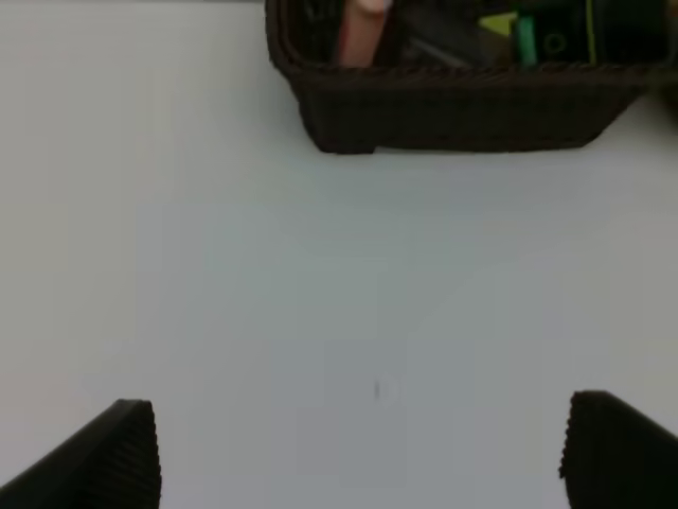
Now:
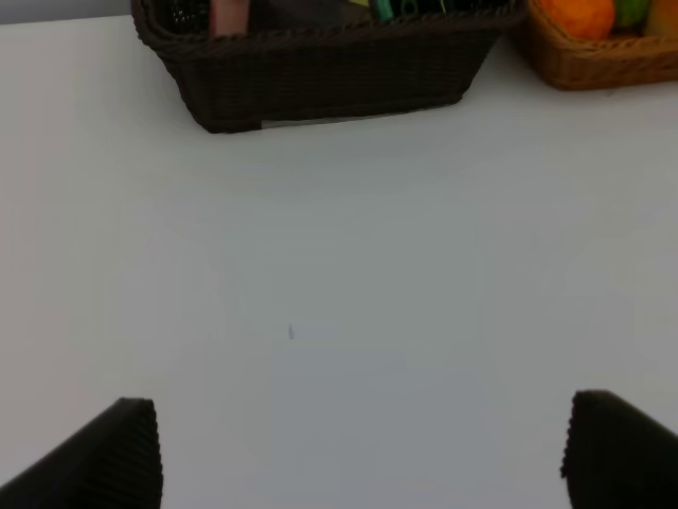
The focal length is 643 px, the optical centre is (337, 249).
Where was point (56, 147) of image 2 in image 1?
[172, 151]
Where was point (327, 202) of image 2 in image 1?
[434, 243]
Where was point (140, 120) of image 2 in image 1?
[254, 129]
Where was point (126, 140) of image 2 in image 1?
[239, 150]
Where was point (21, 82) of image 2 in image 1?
[143, 74]
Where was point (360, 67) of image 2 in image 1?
[490, 107]
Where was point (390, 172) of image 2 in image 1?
[503, 217]
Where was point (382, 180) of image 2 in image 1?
[494, 226]
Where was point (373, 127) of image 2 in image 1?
[490, 163]
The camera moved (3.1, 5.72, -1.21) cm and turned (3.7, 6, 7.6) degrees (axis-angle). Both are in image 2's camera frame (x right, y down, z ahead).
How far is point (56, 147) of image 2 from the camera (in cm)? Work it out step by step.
In image 1: (172, 151)
Lens distortion: small
With the camera's turn undone = (172, 151) rotated by (-3.7, -6, -7.6) degrees = (90, 218)
Parallax in y = 218 - 147 = 71 px
Pixels from centre = 218 - 249 = -31 px
Depth = (focal length · move down - pixels from centre · move ahead) / parallax = (643 · 5.72 - (-31) · (-1.21)) / 71 = (3677.96 - 37.51) / 71 = 3640.45 / 71 = 51.3 cm
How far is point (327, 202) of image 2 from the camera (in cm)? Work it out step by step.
In image 1: (434, 243)
Lens distortion: small
With the camera's turn undone = (434, 243) rotated by (-3.7, -6, -7.6) degrees = (367, 276)
Parallax in y = 276 - 202 = 74 px
Pixels from centre = 276 - 249 = 27 px
Depth = (focal length · move down - pixels from centre · move ahead) / parallax = (643 · 5.72 - 27 · (-1.21)) / 74 = (3677.96 - (-32.67)) / 74 = 3710.63 / 74 = 50.1 cm
